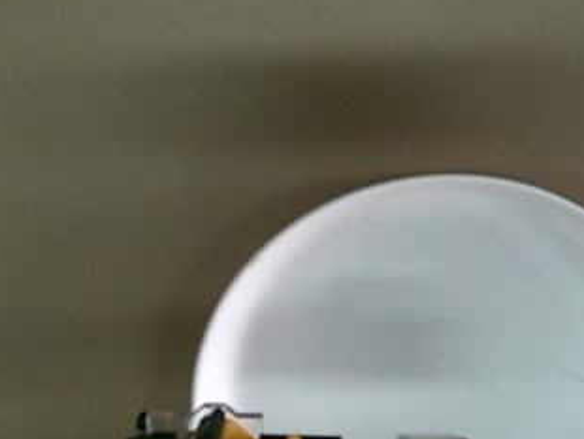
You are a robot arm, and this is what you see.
Depth reading at the point at x=17, y=349 (centimeters)? A rough figure will do.
29cm.
From where this photo was taken, how far away is the point at x=36, y=172 (centimeters)? A rough figure will do.
27cm.
Could you tell me how far apart the point at x=29, y=221 and the point at x=217, y=236 really are (centimeters)? A rough figure will do.
7cm.
Give the 3D distance separating the point at x=17, y=349 and the point at x=441, y=304. [centimeters] A rough figure will do.
16cm.
